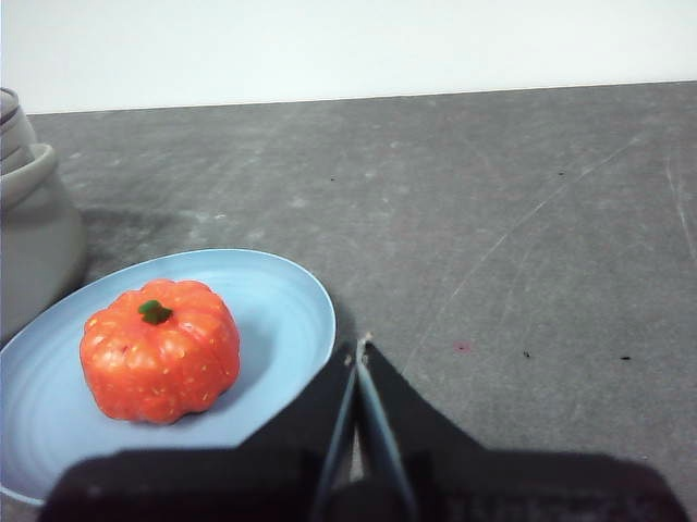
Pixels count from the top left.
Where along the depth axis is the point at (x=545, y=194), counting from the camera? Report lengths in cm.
43.9 cm

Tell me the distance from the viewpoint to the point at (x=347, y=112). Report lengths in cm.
69.4 cm

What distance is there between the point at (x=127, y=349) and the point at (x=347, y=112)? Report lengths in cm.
53.0 cm

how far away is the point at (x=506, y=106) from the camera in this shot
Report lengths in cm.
64.8 cm

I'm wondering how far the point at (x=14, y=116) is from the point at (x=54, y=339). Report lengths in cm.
14.5 cm

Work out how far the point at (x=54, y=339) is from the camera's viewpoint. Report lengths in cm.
31.6 cm

